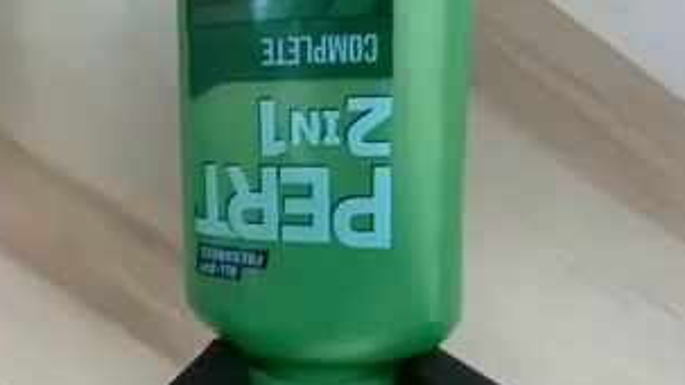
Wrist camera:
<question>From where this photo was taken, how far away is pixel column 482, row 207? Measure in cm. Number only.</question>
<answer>13.7</answer>
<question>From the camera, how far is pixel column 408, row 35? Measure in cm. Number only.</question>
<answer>8.5</answer>
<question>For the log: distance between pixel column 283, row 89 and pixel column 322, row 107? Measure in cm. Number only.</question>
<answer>0.5</answer>
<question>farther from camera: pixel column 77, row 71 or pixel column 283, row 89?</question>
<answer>pixel column 77, row 71</answer>
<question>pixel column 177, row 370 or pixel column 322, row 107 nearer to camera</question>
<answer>pixel column 322, row 107</answer>
